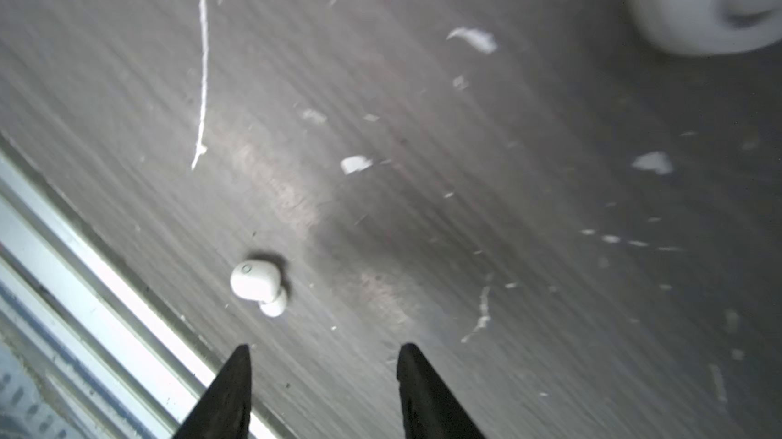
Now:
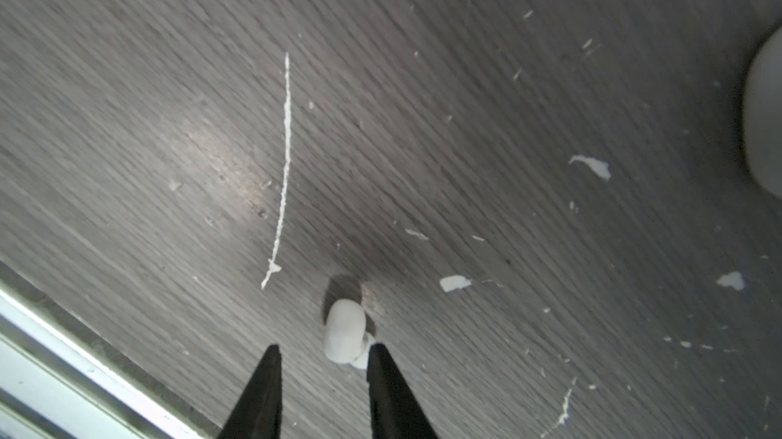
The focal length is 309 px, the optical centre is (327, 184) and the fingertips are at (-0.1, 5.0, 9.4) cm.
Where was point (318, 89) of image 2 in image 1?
out of view
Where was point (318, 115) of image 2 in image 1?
[226, 8]
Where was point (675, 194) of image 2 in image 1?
[568, 64]
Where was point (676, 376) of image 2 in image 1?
[605, 277]
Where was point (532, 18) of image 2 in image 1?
out of view
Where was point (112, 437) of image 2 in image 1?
[85, 305]
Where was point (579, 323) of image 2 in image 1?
[485, 211]
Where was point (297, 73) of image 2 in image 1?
out of view
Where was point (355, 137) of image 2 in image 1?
[257, 24]
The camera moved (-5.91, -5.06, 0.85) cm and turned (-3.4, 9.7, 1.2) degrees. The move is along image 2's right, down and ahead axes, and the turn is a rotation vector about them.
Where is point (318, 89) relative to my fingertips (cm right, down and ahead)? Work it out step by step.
Match in image 1: out of view, so can't triangulate
Estimated depth ≈ 10.0 cm
Right of the camera ≈ -0.3 cm
Down from the camera ≈ -2.9 cm
From the fingertips = (right, down, depth) − fingertips = (-0.3, -2.9, 10.0) − (-0.1, 5.0, 9.4) = (-0.2, -7.9, 0.6) cm
Between the fingers? no
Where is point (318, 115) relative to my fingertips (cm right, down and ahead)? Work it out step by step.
Match in image 1: (226, 8)
Lens distortion: small
With the camera's turn undone = (226, 8) rotated by (3.4, -9.7, -1.2) degrees = (154, -29)
Disparity in x = 154 − 318 = -164 px
Pixels from centre = 154 − 327 = -173 px
Depth = (focal length × move right − pixels from centre × move ahead) / disparity = (309 × (-5.91) − (-173) × 0.85) / (-164) = (-1826.19 − (-147.05)) / (-164) = -1679.14 / (-164) = 10.2 cm
Right of the camera ≈ -0.3 cm
Down from the camera ≈ -2.1 cm
From the fingertips = (right, down, depth) − fingertips = (-0.3, -2.1, 10.2) − (-0.1, 5.0, 9.4) = (-0.2, -7.1, 0.8) cm
Between the fingers? no
